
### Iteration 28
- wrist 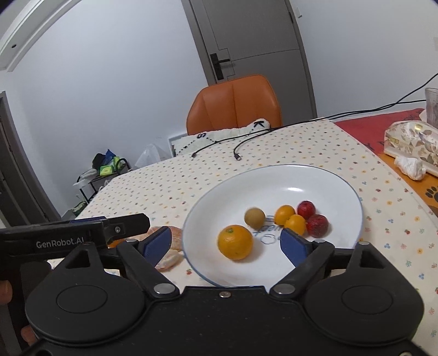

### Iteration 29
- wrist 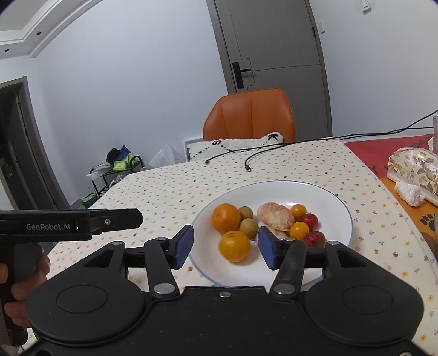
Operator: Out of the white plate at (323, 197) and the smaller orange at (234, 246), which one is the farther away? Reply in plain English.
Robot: It's the white plate.
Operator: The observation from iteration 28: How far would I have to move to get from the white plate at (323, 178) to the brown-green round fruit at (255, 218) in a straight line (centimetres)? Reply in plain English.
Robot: approx 10.7 centimeters
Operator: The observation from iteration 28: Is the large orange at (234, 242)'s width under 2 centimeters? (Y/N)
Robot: N.
